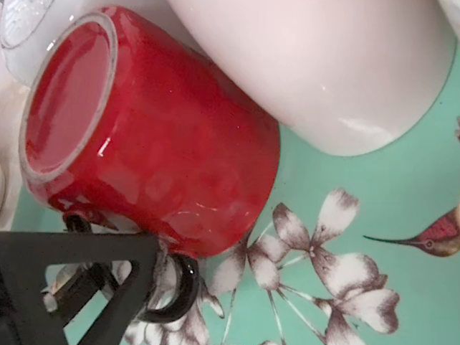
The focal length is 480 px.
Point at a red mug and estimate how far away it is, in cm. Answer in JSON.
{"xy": [147, 143], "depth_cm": 18.5}
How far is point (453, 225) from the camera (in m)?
0.178
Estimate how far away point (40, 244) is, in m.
0.161
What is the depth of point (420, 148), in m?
0.194
